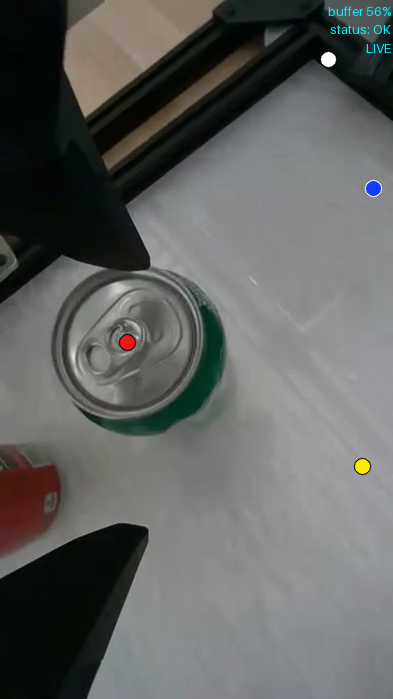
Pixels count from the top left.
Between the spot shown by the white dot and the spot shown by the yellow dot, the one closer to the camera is the spot shown by the yellow dot.
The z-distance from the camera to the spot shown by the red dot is 0.119 m.
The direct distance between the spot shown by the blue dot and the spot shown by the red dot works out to 0.223 m.
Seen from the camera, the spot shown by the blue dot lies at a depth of 0.244 m.
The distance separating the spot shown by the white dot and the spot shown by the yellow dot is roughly 0.294 m.
